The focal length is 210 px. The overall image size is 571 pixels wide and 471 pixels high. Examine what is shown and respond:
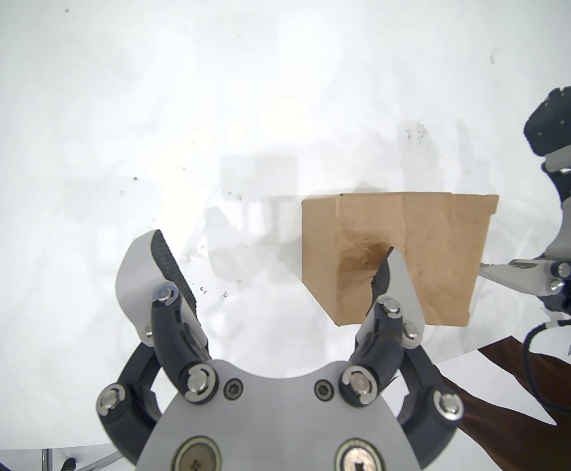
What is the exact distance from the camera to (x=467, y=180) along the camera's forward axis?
0.749 feet

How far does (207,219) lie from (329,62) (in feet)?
0.578

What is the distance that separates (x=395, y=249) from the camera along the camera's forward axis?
11.5cm

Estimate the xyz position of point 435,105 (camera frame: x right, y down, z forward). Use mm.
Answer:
(162, -137, 207)

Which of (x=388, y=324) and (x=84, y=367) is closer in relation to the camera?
(x=388, y=324)

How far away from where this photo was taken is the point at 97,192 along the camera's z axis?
6.66 inches

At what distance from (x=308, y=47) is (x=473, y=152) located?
20.8 centimetres

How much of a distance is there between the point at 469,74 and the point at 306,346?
34.2cm

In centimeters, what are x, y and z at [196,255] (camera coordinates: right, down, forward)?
(-7.3, 1.4, 19.2)

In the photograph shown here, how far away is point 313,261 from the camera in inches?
6.88

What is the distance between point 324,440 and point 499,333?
15.70 inches

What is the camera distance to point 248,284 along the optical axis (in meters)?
0.205

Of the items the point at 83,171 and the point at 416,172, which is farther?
the point at 416,172

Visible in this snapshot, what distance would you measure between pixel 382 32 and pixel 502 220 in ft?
0.843

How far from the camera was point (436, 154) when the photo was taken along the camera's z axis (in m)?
0.216

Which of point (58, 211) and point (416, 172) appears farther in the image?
point (416, 172)

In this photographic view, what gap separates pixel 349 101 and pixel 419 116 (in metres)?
0.078

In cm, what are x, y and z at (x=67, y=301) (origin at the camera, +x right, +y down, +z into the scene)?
(-18.8, 5.5, 17.9)

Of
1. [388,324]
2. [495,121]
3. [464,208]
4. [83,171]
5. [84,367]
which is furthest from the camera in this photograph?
[495,121]

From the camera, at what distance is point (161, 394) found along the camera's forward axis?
21.0 centimetres

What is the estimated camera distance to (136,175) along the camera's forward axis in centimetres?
17.2

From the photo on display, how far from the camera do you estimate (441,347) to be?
26.4 centimetres

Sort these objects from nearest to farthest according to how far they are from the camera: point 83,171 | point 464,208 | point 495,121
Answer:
point 464,208 → point 83,171 → point 495,121
